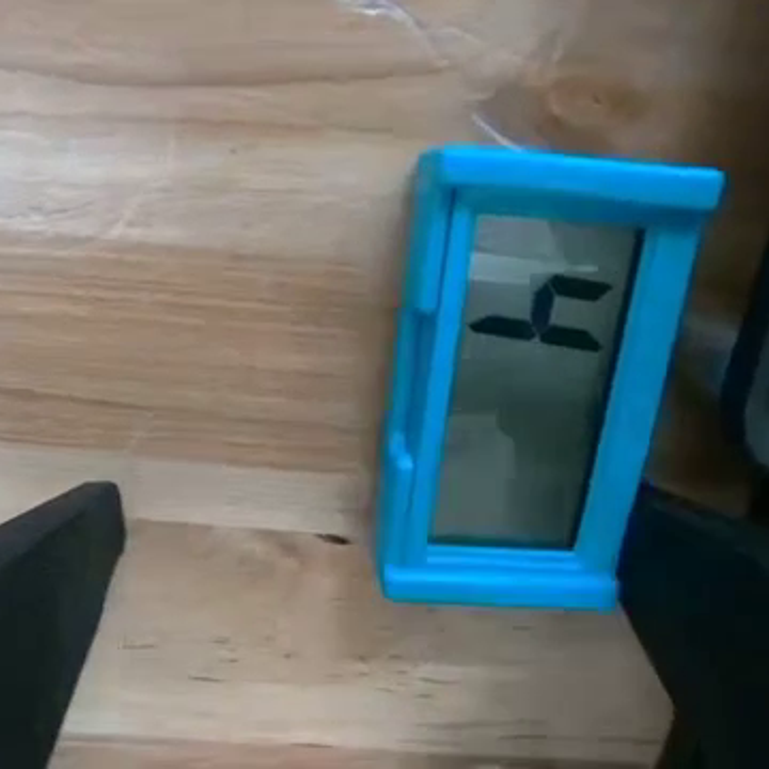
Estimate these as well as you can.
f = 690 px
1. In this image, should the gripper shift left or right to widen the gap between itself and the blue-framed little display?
left
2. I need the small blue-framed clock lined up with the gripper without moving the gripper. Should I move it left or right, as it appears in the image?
left
